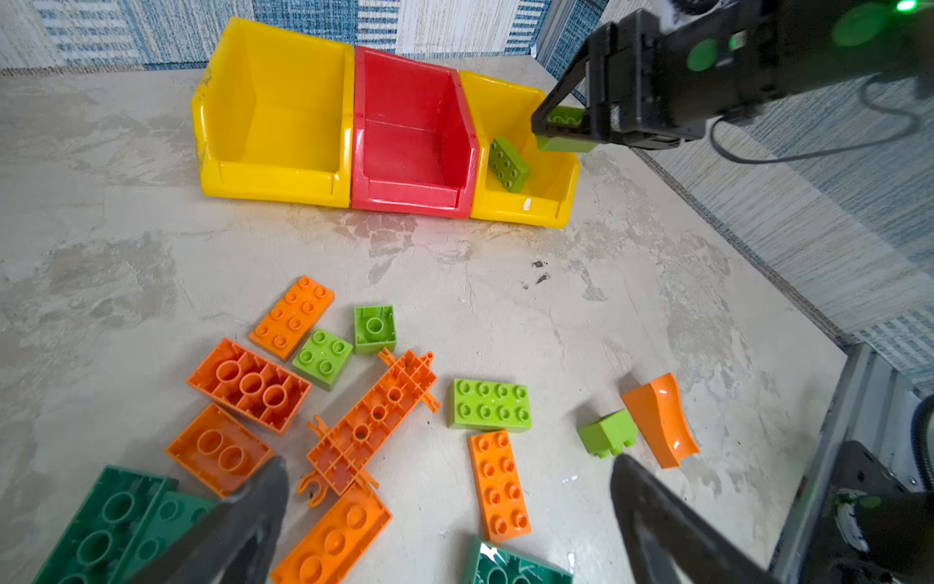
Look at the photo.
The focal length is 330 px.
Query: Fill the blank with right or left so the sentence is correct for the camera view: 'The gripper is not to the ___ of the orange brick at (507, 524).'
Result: Right
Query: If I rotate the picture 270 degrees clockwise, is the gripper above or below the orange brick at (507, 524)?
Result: Below
